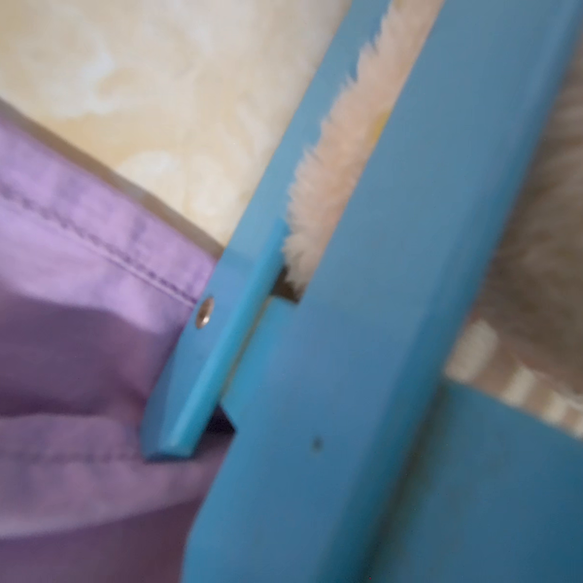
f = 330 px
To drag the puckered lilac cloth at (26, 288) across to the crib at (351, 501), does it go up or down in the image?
Down

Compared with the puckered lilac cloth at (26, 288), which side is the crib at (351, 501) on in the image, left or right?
Right

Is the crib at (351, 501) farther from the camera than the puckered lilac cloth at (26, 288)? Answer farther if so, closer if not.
Closer

